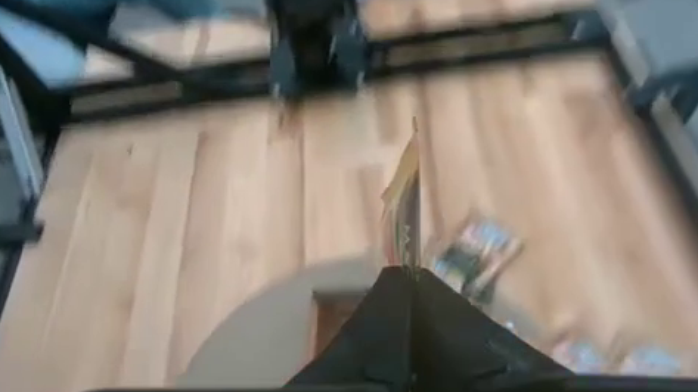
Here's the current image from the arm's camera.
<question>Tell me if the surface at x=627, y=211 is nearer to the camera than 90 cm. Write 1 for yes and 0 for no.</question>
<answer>1</answer>
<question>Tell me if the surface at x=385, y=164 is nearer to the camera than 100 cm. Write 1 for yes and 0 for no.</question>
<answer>1</answer>
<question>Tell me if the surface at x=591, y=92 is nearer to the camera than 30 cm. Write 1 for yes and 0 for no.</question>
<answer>0</answer>
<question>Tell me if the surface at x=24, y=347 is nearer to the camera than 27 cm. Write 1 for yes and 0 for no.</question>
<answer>0</answer>
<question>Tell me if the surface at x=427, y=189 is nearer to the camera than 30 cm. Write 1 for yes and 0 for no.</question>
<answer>0</answer>
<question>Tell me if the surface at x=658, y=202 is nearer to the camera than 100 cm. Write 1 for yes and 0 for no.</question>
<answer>1</answer>
